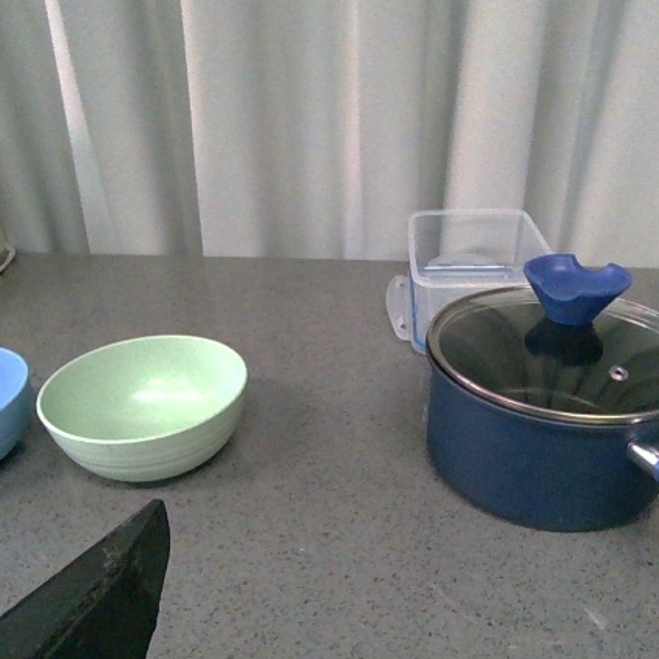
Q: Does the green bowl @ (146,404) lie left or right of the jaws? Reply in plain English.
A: Left.
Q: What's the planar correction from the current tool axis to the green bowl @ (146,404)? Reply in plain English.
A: You'd move 0.170 m left and 0.179 m down.
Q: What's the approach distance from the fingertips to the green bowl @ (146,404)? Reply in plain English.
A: Still 0.315 m.
